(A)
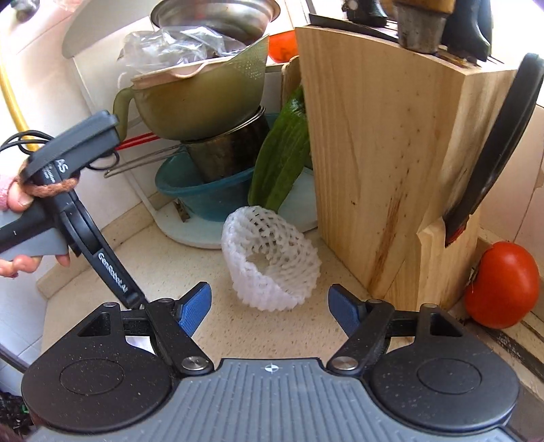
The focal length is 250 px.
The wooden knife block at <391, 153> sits 10.5 centimeters from the camera.
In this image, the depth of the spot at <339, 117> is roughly 12.8 centimeters.
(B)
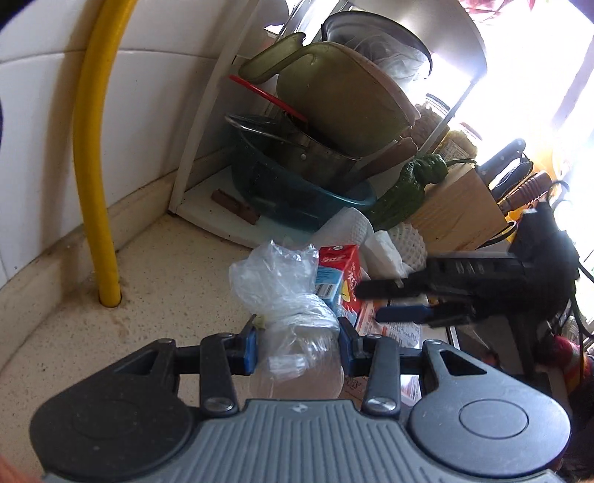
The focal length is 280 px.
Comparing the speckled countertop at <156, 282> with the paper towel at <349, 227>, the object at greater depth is the paper towel.
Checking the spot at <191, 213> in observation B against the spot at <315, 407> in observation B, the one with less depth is the spot at <315, 407> in observation B.
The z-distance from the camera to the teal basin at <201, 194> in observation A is 27.0 centimeters.
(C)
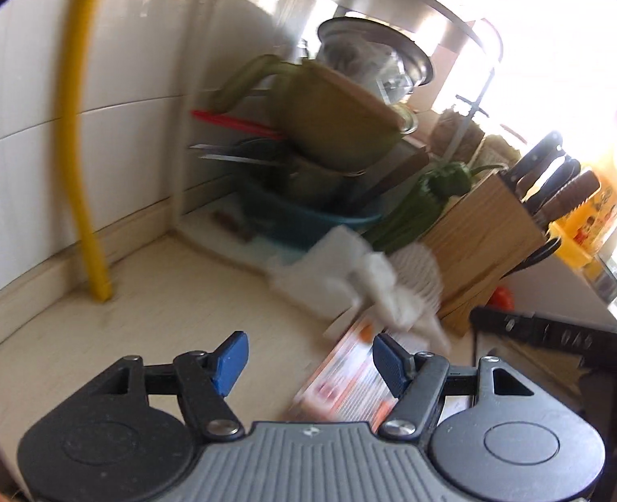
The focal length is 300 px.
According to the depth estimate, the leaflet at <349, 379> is 24.0 centimeters from the camera.
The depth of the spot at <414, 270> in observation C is 34.5 centimeters.
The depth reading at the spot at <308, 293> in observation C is 33.5 centimeters.
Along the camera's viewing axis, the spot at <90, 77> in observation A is 25.4 centimeters out.
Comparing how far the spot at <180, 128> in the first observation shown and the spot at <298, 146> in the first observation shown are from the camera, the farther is the spot at <180, 128> in the first observation shown.
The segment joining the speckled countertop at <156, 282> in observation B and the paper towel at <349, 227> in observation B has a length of 20.8 centimeters.
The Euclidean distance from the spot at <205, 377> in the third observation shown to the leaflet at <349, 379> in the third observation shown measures 18.9 centimeters.
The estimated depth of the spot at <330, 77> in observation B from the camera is 23.4 centimeters.
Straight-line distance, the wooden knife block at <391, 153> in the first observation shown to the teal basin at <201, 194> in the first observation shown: 21.3 centimeters.
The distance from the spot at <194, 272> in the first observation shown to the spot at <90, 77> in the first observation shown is 34.1 centimeters.
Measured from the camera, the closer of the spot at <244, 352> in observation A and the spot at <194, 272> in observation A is the spot at <244, 352> in observation A.
